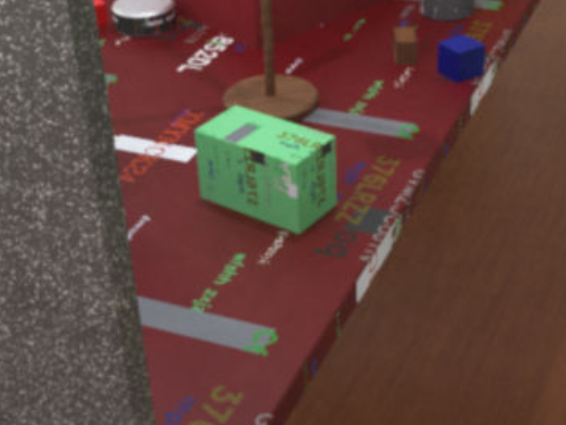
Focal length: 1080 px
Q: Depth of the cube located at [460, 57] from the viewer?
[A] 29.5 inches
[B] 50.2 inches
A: [B] 50.2 inches
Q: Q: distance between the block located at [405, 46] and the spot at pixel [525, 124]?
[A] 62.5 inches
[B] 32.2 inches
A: [A] 62.5 inches
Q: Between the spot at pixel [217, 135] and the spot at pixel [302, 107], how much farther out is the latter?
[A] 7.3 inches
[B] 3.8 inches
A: [A] 7.3 inches
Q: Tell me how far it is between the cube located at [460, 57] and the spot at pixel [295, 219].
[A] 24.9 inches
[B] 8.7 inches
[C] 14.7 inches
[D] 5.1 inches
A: [C] 14.7 inches
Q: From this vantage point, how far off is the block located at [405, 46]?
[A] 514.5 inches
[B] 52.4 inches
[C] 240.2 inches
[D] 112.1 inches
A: [B] 52.4 inches
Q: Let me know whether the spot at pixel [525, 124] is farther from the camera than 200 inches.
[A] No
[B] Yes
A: [A] No
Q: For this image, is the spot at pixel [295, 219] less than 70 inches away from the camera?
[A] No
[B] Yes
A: [B] Yes
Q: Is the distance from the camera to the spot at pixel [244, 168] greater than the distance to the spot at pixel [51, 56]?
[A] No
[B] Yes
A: [B] Yes
